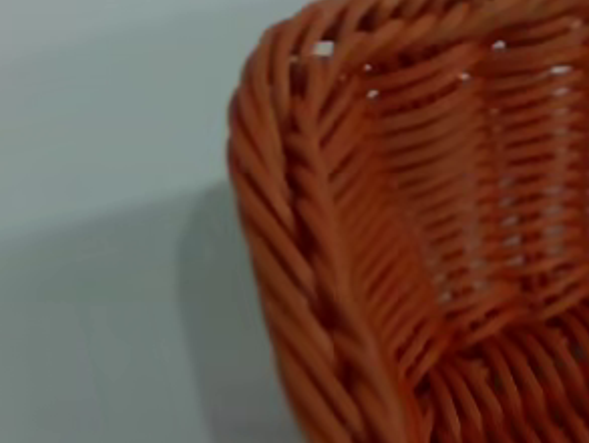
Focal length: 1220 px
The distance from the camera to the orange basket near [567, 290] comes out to thirty centimetres.
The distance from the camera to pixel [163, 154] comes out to thirty-three centimetres.
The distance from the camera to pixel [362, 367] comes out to twenty centimetres.
